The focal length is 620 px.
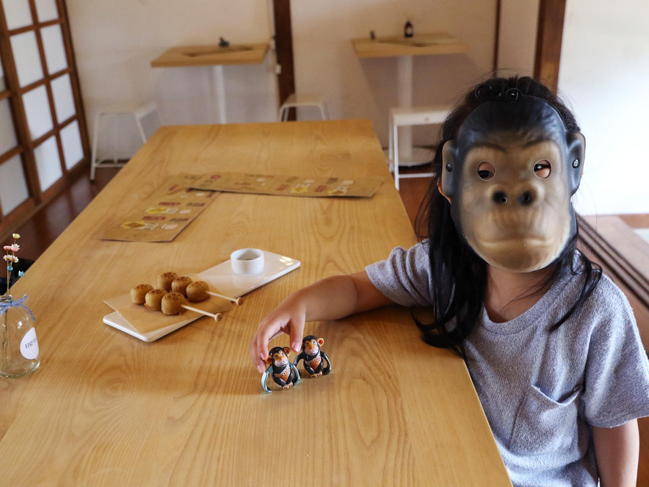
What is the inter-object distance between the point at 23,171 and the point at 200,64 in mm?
1280

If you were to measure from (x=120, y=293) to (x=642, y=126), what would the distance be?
241 centimetres

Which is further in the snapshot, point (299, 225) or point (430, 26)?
point (430, 26)

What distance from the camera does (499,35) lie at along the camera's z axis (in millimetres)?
4454

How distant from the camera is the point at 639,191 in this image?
2714 mm

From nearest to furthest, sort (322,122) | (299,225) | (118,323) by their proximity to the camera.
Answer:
(118,323) < (299,225) < (322,122)

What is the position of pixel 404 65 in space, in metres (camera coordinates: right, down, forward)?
(0.54, -1.18, 4.14)

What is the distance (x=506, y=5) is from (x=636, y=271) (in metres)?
2.42

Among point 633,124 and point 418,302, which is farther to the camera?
point 633,124

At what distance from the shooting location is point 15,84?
3.67 meters

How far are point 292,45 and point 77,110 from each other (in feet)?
5.61

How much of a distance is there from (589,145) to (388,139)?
1843 millimetres

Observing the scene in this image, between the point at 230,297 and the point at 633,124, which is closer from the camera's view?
the point at 230,297

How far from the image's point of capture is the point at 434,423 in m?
0.80

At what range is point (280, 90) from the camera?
187 inches

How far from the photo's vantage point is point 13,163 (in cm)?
370

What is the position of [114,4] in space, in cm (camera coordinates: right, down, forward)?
(-154, -174, 453)

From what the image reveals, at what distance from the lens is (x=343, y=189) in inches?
67.1

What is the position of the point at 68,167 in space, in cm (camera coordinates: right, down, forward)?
(-187, -55, 453)

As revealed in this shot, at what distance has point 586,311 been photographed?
875 millimetres

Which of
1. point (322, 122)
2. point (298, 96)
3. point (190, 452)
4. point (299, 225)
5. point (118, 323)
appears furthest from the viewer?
point (298, 96)

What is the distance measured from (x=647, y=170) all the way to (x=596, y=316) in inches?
82.7

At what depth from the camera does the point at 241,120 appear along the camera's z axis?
191 inches
